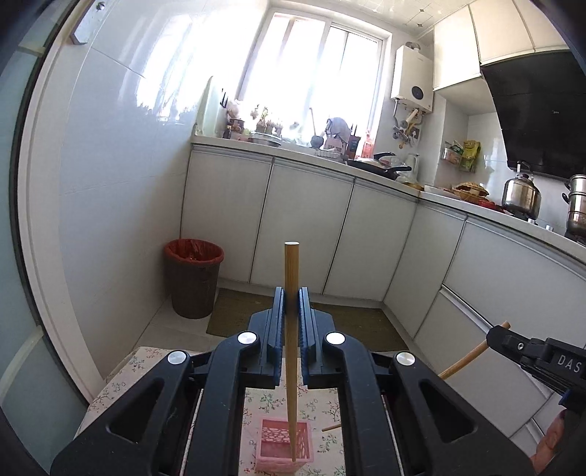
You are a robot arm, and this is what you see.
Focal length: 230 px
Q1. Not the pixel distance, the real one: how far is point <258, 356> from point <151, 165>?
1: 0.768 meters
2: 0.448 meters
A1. 1: 0.768 meters

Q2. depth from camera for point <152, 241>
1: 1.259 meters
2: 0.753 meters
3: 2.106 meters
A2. 2: 0.753 meters

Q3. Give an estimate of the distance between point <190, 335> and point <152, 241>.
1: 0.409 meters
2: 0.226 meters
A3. 1: 0.409 meters

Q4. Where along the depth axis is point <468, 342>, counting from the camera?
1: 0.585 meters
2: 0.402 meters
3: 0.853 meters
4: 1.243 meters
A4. 1: 0.585 meters

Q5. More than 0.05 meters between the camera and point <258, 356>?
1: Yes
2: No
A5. 1: Yes

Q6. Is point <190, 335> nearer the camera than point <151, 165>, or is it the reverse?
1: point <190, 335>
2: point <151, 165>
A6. 2: point <151, 165>

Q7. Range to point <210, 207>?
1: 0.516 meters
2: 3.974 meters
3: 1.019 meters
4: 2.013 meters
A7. 3: 1.019 meters

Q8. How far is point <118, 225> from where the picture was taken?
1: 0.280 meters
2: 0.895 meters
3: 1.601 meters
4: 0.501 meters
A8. 4: 0.501 meters

